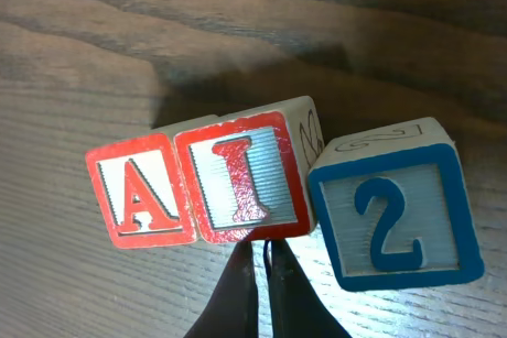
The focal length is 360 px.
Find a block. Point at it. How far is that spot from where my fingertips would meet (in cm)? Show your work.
Where the fingertips would meet: at (250, 269), depth ≈ 9.5 cm
Block: at (385, 176), depth ≈ 7.2 cm
Ahead = object depth - fingertip depth = 7.2 - 9.5 = -2.3 cm
Right of the fingertips ≈ 2.7 cm
Down from the fingertips ≈ -2.7 cm
Distance = √(ahead² + right² + down²) = √((-2.3)² + 2.7² + (-2.7)²) = 4.5 cm
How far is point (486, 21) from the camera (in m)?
0.085
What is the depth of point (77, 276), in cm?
15.7
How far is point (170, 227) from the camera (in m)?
0.094
